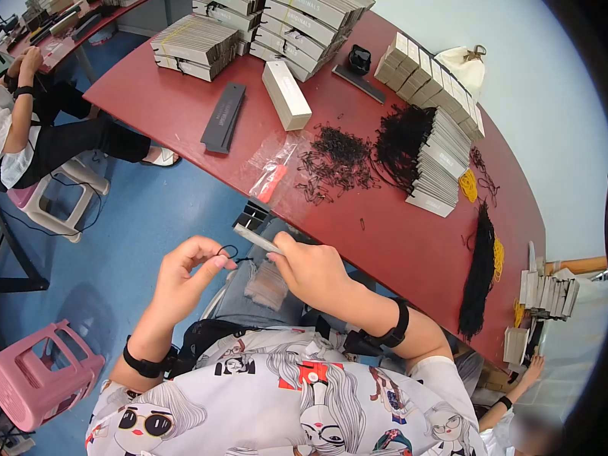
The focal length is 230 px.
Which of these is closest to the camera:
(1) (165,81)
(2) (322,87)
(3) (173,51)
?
(3) (173,51)

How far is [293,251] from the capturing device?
0.279m

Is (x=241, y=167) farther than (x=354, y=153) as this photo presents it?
No

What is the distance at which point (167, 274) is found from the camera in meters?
0.223

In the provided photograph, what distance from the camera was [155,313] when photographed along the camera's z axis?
0.720ft

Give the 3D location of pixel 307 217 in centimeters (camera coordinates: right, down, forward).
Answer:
(0.5, -1.4, 33.0)

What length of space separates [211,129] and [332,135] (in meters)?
0.197

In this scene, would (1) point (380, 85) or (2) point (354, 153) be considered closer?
(2) point (354, 153)

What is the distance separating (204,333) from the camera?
18.30 inches

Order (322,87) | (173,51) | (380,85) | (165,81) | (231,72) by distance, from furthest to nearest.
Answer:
(380,85) > (322,87) > (231,72) > (165,81) > (173,51)

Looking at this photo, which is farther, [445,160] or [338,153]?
[445,160]

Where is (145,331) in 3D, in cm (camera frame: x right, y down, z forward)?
(-18.9, 13.1, 21.7)

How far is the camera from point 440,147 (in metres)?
0.404

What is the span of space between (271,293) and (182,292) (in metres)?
0.268

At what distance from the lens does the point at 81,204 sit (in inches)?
27.38

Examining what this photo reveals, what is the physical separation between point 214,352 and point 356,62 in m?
0.688

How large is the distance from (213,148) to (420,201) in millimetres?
365

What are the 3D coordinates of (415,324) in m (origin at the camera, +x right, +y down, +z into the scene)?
(0.172, 0.141, 0.300)

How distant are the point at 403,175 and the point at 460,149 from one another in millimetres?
203

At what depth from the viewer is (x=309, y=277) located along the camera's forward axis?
0.884 feet

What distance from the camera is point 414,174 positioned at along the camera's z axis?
412 millimetres

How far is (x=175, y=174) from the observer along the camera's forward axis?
3.288ft

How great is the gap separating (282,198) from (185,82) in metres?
0.278
